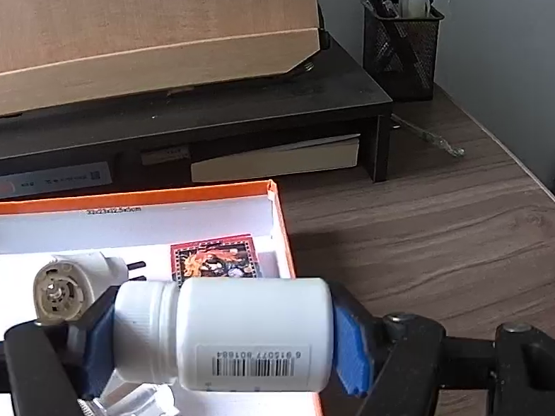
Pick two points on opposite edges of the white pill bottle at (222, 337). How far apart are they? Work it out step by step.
Real size ≈ 2.6 cm
Endpoints: (222, 391), (223, 278)
Size in pixels = √((223 − 222)² + (391 − 278)²) = 113 px
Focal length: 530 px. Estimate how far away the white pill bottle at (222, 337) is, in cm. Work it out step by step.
Depth = focal length × real size ÷ size in pixels = 530 × 2.6 ÷ 113 = 12.2 cm
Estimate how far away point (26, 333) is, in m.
0.09
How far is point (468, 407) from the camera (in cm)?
25.2
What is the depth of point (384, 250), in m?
0.37
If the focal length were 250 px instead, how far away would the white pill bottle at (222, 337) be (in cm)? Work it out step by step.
Depth = focal length × real size ÷ size in pixels = 250 × 2.6 ÷ 113 = 5.8 cm
